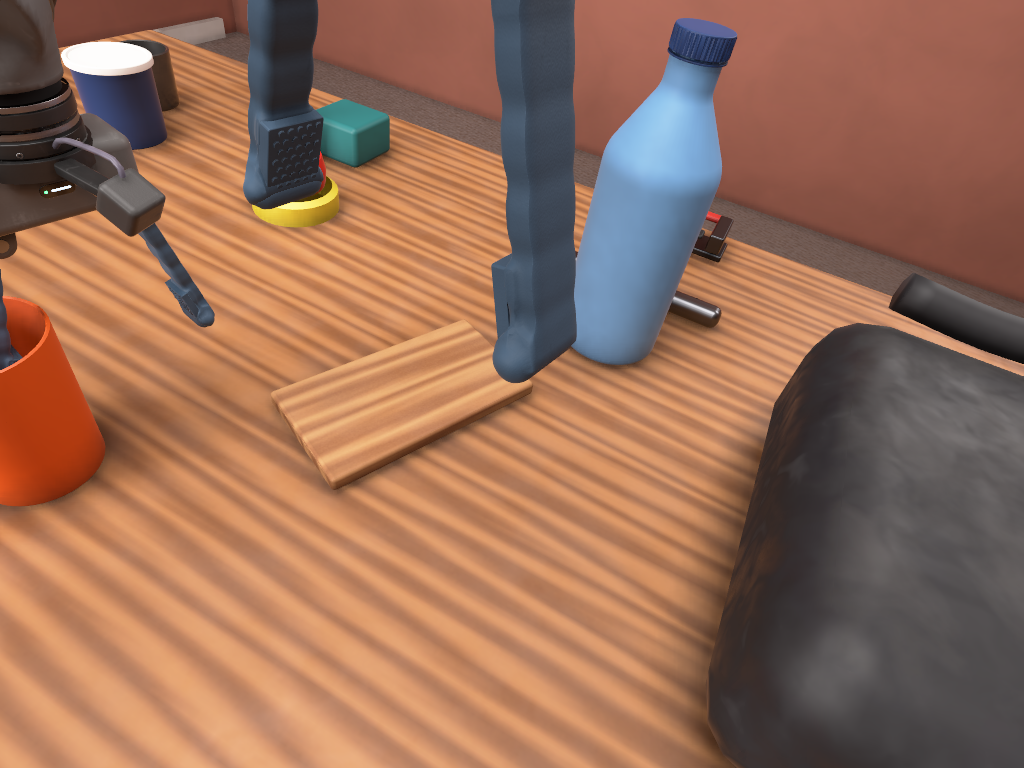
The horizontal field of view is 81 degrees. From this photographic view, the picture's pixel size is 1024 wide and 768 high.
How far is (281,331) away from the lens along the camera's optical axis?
623 millimetres

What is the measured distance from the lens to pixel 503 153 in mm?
159

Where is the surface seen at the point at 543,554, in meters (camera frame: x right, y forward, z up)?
(0.025, 0.481, -0.137)

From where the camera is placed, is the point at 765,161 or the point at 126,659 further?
the point at 765,161

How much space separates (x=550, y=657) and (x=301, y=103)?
37.4 cm

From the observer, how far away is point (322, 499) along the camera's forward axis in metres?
0.488

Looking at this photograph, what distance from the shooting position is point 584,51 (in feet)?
8.547

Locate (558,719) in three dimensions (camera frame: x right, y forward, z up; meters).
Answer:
(0.031, 0.395, -0.222)

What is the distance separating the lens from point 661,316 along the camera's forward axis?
24.63 inches

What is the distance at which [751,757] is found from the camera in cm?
34.0

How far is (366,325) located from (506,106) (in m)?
0.520

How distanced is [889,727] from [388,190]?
0.814m

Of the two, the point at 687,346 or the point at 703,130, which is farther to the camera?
the point at 687,346

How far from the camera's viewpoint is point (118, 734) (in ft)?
1.165

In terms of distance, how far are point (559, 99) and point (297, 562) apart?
0.396 m

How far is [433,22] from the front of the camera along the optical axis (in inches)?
111.52

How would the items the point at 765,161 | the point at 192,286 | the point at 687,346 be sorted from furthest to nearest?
the point at 765,161, the point at 687,346, the point at 192,286

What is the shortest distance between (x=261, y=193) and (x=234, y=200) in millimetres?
626

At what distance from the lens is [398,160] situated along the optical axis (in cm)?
93.8

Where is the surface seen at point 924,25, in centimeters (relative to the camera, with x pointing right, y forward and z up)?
(142.0, 206.0, 123.4)

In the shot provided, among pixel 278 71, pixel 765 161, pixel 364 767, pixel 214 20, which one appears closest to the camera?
pixel 278 71

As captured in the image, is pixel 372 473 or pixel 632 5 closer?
pixel 372 473

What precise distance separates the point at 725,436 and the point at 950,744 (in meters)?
0.349
